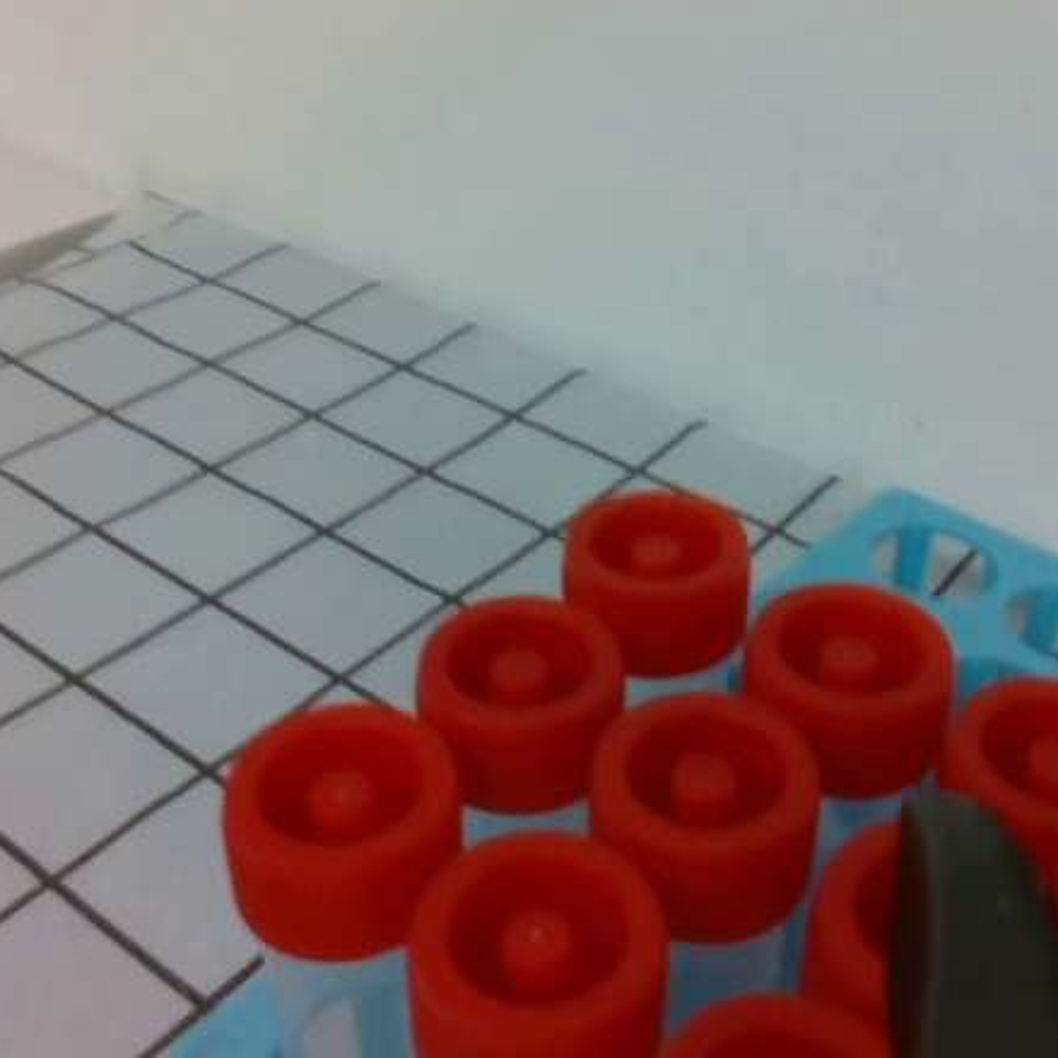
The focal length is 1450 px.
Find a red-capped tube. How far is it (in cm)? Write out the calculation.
Position in the image: (536, 960)
Opposite edges: (410, 945), (663, 945)
Size in the image = 663 - 410 = 253 px
Real size ≈ 2.6 cm
Depth = focal length * real size / size in the image = 1450 * 2.6 / 253 = 14.9 cm
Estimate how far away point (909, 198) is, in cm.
35.6
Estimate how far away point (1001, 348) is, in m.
0.357
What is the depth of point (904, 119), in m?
0.347
